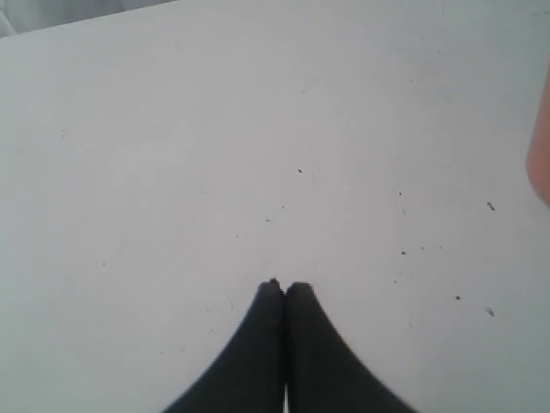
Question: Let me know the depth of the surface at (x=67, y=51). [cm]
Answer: 63.6 cm.

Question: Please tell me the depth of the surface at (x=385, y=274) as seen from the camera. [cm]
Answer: 27.2 cm.

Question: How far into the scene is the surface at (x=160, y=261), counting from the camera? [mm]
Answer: 318 mm.

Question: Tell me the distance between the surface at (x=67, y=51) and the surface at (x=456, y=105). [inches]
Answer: 20.0 in.

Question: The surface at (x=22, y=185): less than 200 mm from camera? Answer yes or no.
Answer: No.

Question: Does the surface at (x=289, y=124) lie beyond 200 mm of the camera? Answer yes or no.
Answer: Yes.

